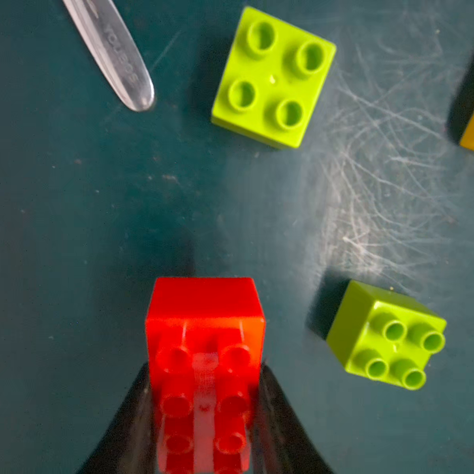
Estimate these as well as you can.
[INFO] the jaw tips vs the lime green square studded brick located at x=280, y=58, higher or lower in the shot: Lower
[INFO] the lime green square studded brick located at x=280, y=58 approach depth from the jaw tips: 4.2 cm
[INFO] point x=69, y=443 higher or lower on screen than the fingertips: Lower
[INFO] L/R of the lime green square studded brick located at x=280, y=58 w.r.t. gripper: Right
